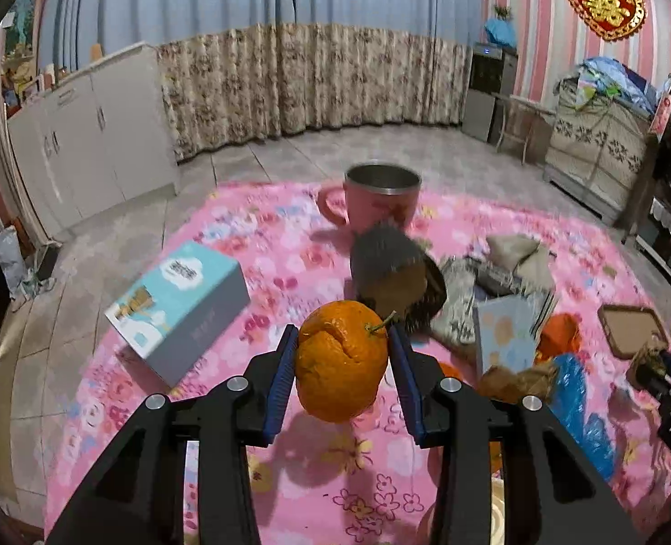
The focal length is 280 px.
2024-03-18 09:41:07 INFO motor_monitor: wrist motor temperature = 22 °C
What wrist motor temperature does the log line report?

The log line reports a wrist motor temperature of 22 °C.

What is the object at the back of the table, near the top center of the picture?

A pink mug

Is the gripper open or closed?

The gripper is partly open, with a fruit between its fingers.

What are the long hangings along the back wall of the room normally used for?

Covering windows and blocking light

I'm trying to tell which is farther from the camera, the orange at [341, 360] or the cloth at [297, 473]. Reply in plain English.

The cloth, it's more distant.

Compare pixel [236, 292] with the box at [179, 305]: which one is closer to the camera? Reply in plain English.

The box at [179, 305] is closest.

